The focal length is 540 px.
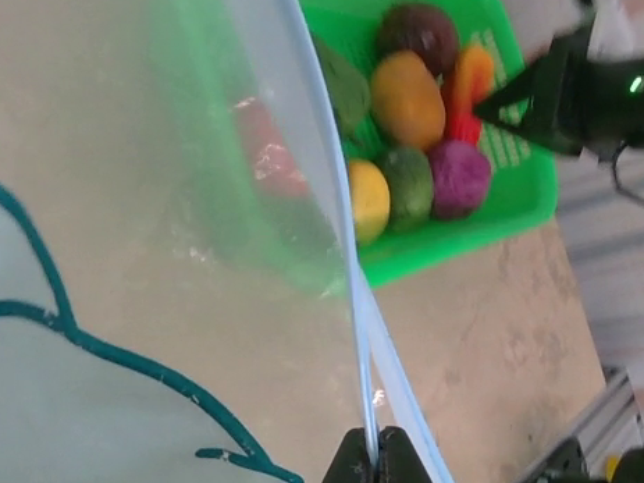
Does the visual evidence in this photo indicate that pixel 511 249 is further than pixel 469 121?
Yes

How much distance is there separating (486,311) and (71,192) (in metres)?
0.403

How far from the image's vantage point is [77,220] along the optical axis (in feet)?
1.040

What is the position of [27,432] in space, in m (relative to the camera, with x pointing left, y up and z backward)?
(0.146, -0.095, -0.276)

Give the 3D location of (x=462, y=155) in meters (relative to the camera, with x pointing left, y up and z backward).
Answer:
(-0.123, 0.075, -0.467)

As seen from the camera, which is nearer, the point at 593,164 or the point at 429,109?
the point at 429,109

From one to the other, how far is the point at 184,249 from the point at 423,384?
240 millimetres

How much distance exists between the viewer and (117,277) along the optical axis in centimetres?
32.4

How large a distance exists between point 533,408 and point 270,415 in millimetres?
340

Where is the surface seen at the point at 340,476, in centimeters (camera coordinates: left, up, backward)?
(-0.3, -3.3, -7.4)

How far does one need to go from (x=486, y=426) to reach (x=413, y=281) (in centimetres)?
16.2

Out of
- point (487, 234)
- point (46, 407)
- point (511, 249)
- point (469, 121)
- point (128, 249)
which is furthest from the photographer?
point (511, 249)

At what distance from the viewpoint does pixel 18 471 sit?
27.0 cm

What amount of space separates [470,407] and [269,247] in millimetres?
258

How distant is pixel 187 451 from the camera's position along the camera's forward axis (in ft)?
1.061

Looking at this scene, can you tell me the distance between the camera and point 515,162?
531mm

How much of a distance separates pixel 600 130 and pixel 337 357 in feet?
0.797

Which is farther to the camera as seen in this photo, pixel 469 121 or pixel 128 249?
pixel 469 121

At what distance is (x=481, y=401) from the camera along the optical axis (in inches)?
20.15

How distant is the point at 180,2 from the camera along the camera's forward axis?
39.3 cm

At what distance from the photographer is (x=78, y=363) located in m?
0.299

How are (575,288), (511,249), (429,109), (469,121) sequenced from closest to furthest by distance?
(429,109) < (469,121) < (511,249) < (575,288)

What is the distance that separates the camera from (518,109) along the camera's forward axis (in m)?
0.449
